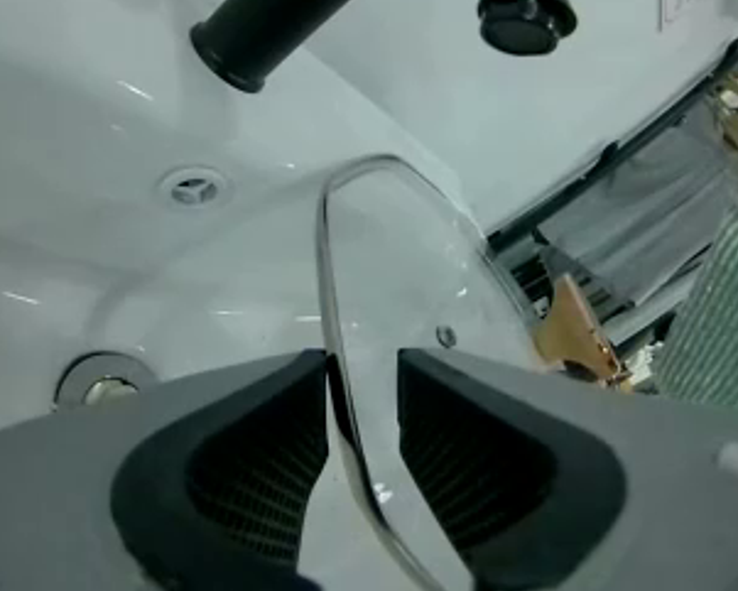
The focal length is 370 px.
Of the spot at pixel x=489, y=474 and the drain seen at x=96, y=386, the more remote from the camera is the drain seen at x=96, y=386.
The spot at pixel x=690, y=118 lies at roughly 0.716 meters from the camera.
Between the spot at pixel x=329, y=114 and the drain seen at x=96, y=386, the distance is 0.207 meters.
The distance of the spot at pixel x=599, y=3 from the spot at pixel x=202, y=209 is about 0.440 meters.
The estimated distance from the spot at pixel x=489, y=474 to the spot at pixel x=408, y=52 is 0.312 meters.
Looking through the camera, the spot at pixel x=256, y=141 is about 0.153 meters away.
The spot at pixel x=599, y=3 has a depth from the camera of 0.277 meters.
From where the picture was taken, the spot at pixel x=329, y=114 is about 0.219 meters away.
